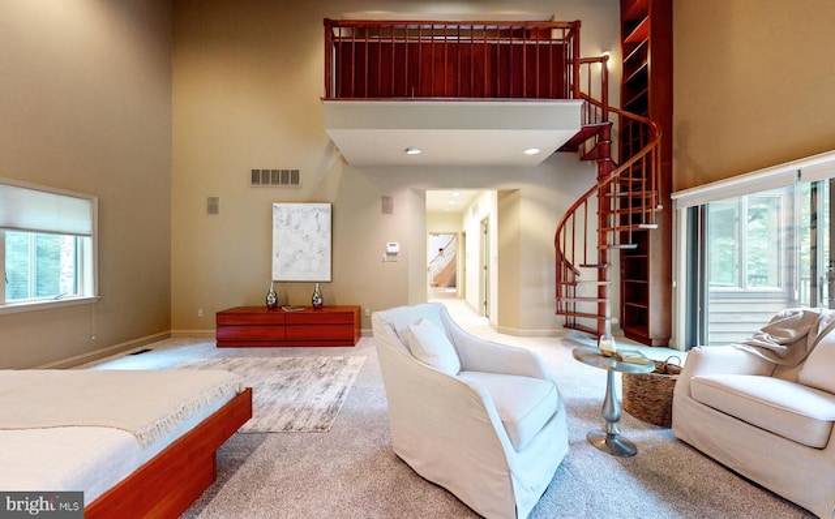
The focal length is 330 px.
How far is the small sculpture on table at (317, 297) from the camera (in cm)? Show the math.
Opposite edges: (317, 282), (317, 309)
Physical size ≈ 38.9 cm
Size in pixels = 309 - 282 = 27 px
Distance = focal length * physical size / size in pixels = 330 * 38.9 / 27 = 475.4 cm
